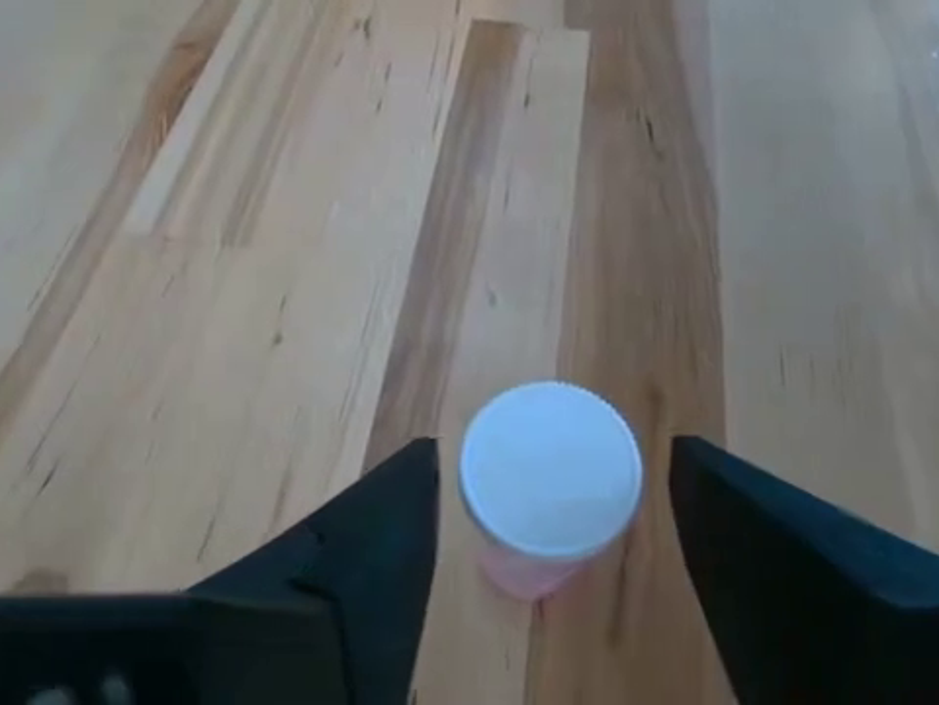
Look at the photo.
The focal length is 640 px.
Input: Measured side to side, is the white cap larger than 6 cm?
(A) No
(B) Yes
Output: A
